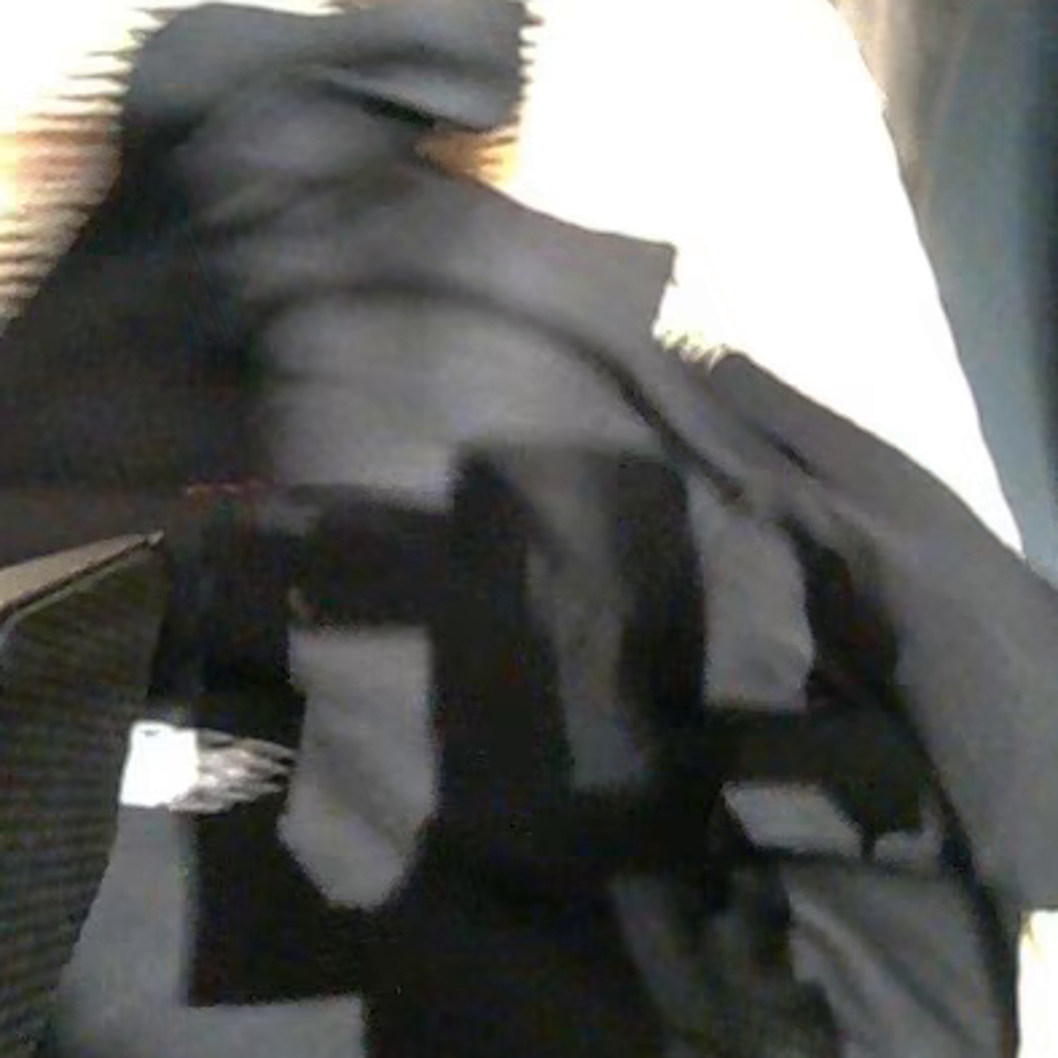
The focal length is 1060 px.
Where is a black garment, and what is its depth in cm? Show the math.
Pixel: (707, 750)
Edges: (199, 919), (778, 386)
Apparent size = √((778 − 199)² + (919 − 386)²) = 787 px
Physical size ≈ 13.0 cm
Distance = focal length × physical size / apparent size = 1060 × 13.0 / 787 = 17.5 cm
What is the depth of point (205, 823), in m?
0.165
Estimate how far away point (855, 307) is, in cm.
19.3
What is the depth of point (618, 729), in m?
0.175
